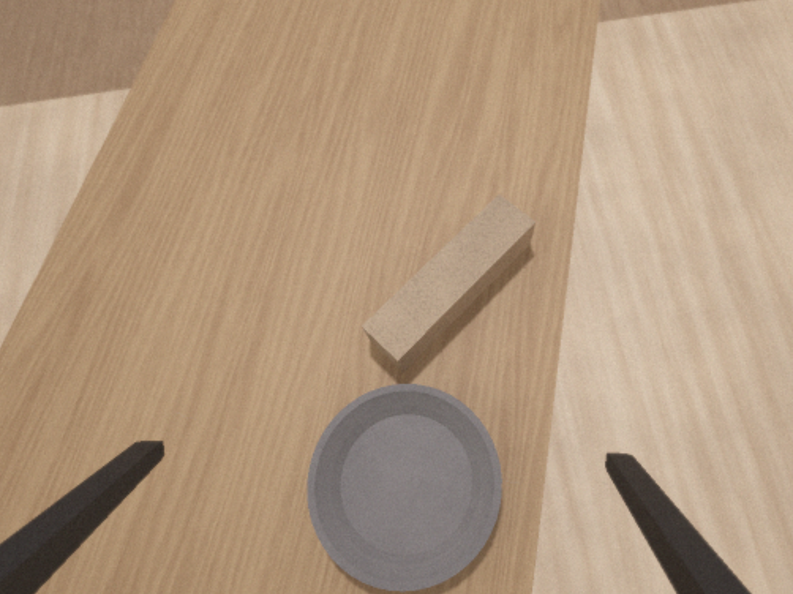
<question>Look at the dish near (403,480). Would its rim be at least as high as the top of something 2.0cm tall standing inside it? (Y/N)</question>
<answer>N</answer>
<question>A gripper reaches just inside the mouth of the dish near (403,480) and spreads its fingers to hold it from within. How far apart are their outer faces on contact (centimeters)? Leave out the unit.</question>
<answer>8.0</answer>
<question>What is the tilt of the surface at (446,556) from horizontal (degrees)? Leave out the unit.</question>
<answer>47</answer>
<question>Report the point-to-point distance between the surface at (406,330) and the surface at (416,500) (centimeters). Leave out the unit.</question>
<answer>7.7</answer>
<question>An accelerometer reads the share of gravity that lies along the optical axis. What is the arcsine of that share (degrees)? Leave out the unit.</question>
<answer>67</answer>
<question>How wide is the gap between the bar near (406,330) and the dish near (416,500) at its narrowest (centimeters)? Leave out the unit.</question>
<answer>0.9</answer>
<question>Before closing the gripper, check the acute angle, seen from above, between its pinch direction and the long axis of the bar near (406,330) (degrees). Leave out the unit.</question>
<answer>47</answer>
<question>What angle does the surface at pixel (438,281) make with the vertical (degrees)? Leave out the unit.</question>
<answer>90</answer>
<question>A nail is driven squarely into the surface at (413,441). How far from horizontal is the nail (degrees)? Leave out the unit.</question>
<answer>90</answer>
